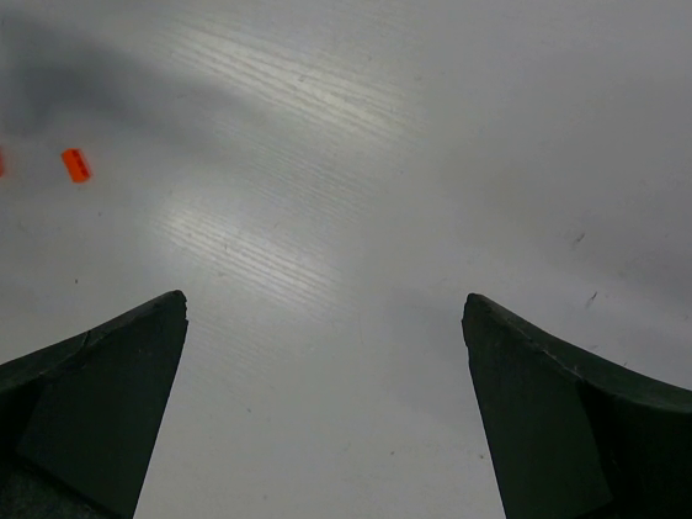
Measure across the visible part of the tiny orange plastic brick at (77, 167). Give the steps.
Actual size ≈ 2.6 cm
Opposite edges: (68, 149), (84, 181)
Apparent size = √((84 - 68)² + (181 - 149)²) = 36 px
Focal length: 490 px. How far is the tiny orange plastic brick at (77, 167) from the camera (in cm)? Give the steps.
Distance = focal length × actual size / apparent size = 490 × 2.6 / 36 = 35.4 cm
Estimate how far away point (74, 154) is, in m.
0.36
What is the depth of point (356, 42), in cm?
29.8
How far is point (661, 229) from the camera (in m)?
0.27
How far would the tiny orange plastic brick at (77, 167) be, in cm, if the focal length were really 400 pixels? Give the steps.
Distance = focal length × actual size / apparent size = 400 × 2.6 / 36 = 28.9 cm
